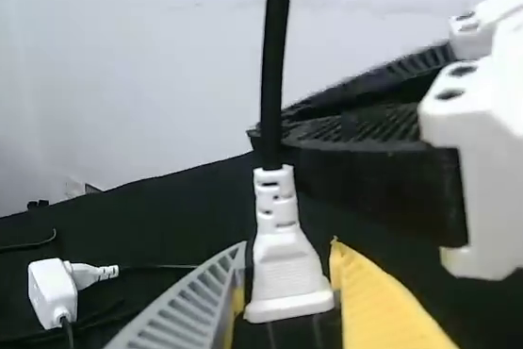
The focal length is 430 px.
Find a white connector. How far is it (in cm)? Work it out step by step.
Position in the image: (290, 286)
Edges: (272, 170), (290, 317)
Apparent size = sqrt((290 - 272)**2 + (317 - 170)**2) = 148 px
Physical size ~ 4.0 cm
Distance from the camera = focal length * physical size / apparent size = 430 * 4.0 / 148 = 11.6 cm
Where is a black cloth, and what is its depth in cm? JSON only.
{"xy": [198, 203], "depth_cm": 48.1}
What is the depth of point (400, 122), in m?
0.100
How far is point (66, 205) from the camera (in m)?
0.460
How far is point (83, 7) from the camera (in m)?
0.959
